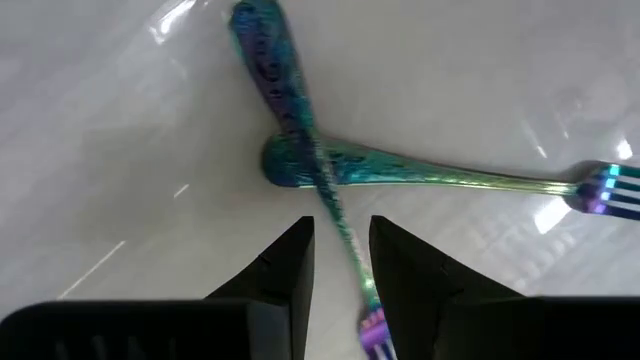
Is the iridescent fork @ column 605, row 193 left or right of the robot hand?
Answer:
Easy: right.
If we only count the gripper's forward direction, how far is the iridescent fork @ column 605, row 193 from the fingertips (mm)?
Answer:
The iridescent fork @ column 605, row 193: 44 mm.
